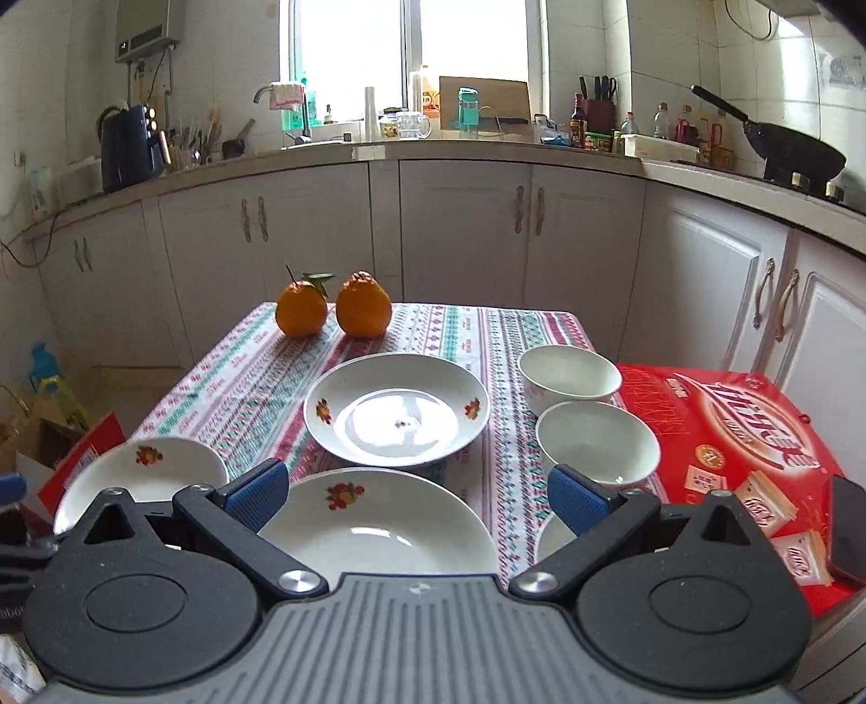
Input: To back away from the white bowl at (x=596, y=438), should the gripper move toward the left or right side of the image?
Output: left
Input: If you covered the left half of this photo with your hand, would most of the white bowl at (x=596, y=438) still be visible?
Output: yes
